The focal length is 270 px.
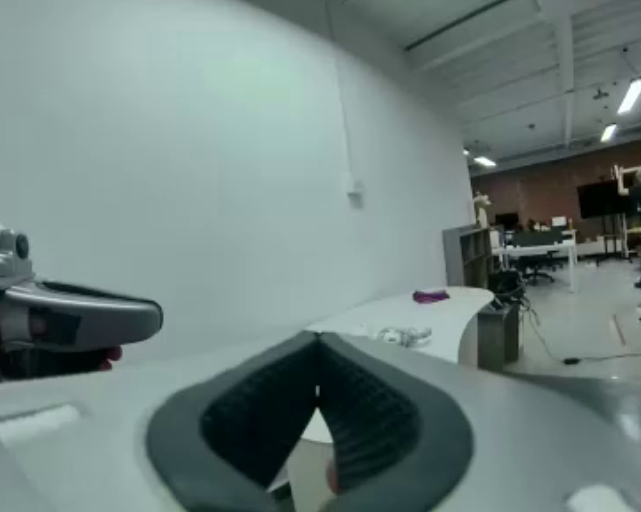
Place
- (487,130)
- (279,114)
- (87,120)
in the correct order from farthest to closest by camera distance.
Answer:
1. (487,130)
2. (279,114)
3. (87,120)

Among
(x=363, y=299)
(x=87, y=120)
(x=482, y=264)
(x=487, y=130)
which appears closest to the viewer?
(x=87, y=120)

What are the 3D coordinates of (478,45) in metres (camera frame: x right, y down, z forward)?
(1.267, -1.576, 1.492)

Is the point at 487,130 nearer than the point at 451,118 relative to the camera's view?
No

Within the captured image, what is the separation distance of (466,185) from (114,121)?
2.916 metres

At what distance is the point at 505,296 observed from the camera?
1.845 m

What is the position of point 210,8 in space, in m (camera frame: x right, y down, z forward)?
(-0.465, -0.998, 0.756)

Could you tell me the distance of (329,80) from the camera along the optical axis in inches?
47.91

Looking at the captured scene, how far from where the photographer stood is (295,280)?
1.079m

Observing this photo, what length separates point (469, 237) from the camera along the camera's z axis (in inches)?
83.62

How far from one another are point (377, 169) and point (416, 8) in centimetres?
131.0

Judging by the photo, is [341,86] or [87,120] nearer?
[87,120]

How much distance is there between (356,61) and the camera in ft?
4.512

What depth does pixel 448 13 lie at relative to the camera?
1.371m

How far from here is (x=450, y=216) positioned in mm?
2173

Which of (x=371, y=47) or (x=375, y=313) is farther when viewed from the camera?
(x=371, y=47)

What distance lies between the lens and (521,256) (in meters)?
4.435

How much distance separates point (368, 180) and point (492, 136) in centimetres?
436.0

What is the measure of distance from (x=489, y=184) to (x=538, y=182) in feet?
3.449

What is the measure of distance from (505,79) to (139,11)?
11.573 feet

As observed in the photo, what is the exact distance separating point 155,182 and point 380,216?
113.9cm

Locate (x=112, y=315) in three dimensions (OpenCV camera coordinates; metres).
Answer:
(-0.133, 0.044, 0.149)

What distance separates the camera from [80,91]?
524mm
